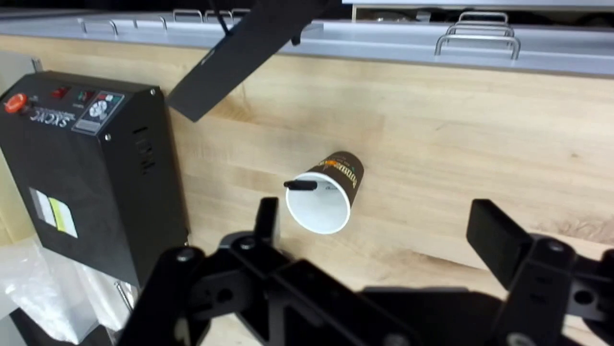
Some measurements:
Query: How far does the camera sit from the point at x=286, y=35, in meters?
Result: 0.254 m.
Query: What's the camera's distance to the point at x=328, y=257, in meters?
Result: 0.626 m.
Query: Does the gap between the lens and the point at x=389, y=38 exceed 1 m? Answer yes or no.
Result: No.
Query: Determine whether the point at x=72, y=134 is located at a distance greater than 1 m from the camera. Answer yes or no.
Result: No.
